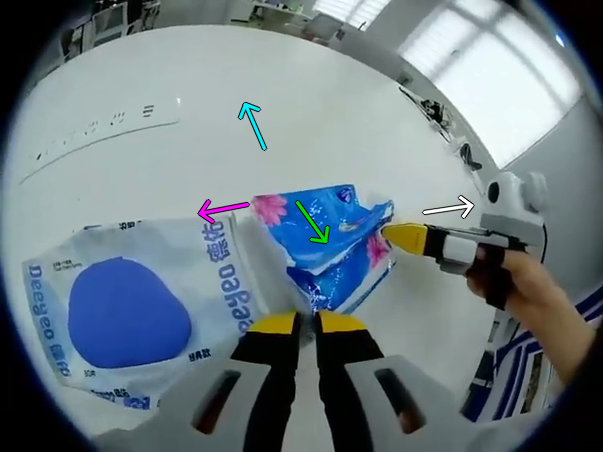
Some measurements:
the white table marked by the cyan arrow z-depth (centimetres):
21.2
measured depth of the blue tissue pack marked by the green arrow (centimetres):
13.0
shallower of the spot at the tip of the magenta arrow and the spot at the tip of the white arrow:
spot at the tip of the magenta arrow
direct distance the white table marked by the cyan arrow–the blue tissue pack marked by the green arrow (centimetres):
20.5
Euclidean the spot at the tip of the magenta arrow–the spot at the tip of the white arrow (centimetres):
73.0
